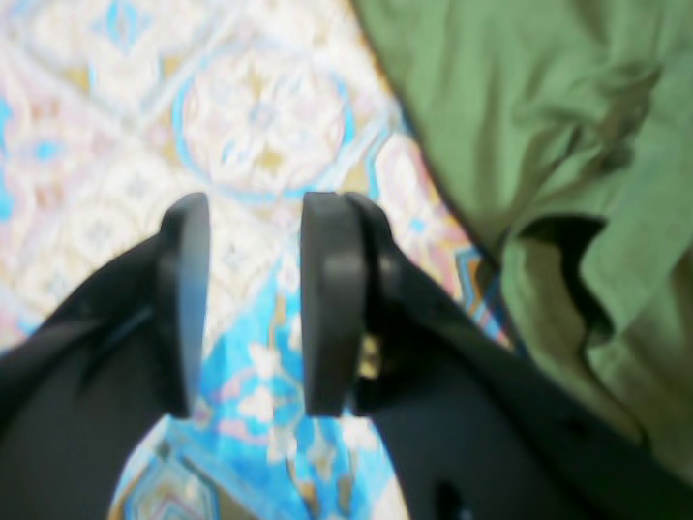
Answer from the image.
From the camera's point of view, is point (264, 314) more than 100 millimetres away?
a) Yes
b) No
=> a) Yes
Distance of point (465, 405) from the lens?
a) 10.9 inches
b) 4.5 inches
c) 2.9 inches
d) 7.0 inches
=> c) 2.9 inches
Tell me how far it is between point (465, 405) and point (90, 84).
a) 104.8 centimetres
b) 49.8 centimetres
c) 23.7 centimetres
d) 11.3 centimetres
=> c) 23.7 centimetres
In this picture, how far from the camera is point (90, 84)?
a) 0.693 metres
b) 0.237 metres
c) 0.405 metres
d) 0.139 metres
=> b) 0.237 metres
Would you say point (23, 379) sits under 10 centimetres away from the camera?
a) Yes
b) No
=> a) Yes
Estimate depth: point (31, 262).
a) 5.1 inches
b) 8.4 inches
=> b) 8.4 inches
